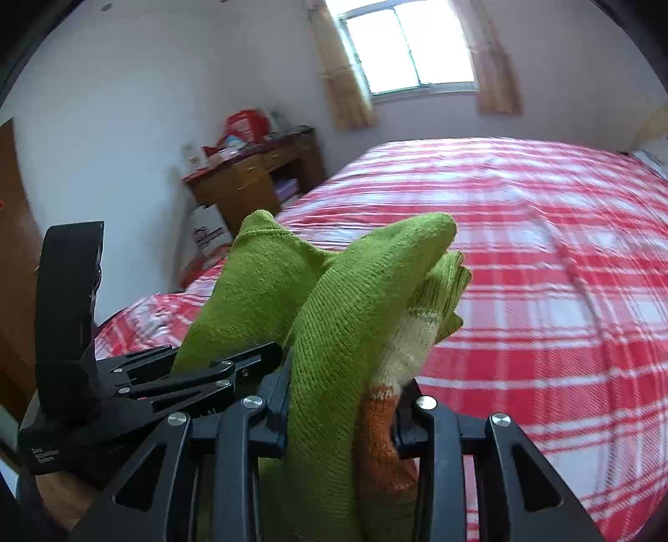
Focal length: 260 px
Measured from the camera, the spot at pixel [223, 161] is 139.8 centimeters away.
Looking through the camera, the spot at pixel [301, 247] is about 19.9 centimeters away.
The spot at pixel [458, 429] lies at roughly 6.2 centimeters from the camera.
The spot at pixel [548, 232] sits 28.9 centimeters from the camera.
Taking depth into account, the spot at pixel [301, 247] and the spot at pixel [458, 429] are 16.8 centimeters apart.
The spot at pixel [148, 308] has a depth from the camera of 45.1 centimeters.
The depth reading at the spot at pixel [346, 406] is 7.8 centimeters.
